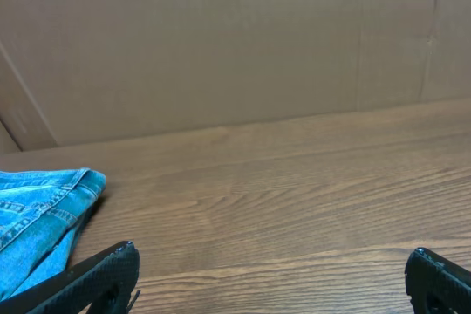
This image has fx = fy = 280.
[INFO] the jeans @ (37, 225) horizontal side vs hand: left
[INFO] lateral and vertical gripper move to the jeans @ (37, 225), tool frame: 10.3 in to the left; 5.1 in down
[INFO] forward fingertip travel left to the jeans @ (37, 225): 6.8 in
